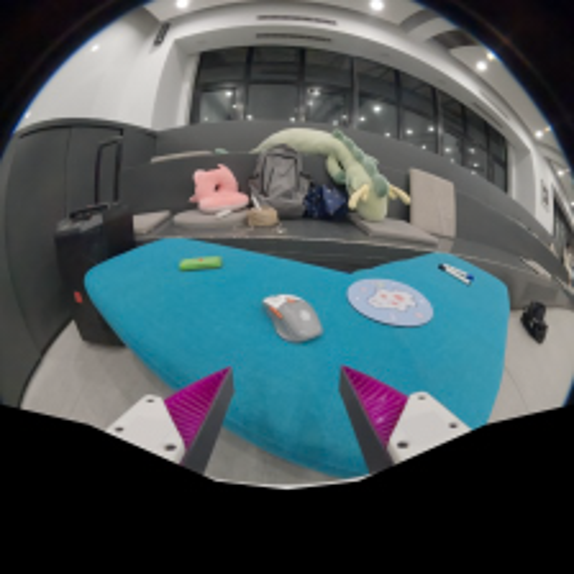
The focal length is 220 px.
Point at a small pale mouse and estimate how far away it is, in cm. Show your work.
Location: (293, 319)
Edge pixels: (274, 326), (310, 308)
Span in pixels = √((310 - 274)² + (326 - 308)²) = 40 px
Actual span ≈ 6.5 cm
Depth = focal length × actual span / span in pixels = 220 × 6.5 / 40 = 35.8 cm
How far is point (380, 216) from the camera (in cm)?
114.3
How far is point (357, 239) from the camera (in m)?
0.932
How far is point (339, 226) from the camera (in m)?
1.132
